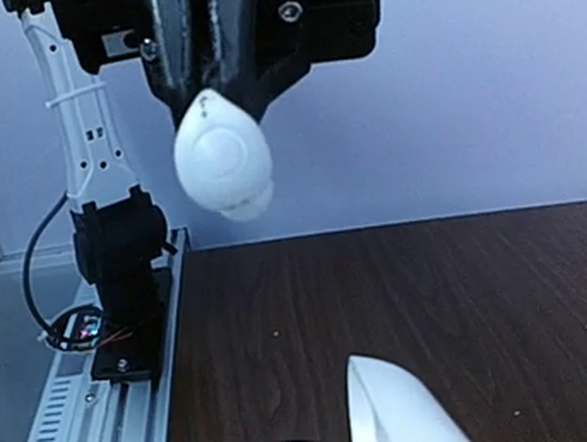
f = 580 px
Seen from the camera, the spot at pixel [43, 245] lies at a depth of 0.78m.
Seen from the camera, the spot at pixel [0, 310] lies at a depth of 0.65m.
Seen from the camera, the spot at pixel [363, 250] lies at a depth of 0.70m.
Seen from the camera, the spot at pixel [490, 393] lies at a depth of 0.46m.
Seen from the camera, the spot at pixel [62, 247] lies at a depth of 0.78m.
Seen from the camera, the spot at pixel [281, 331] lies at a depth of 0.57m.
